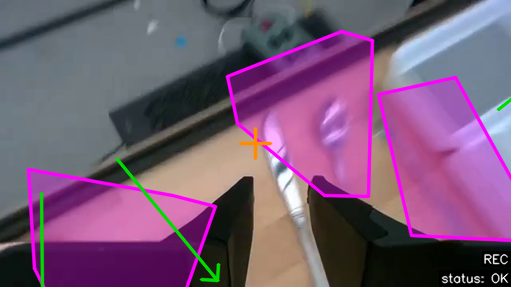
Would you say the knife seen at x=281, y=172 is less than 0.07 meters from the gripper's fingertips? no
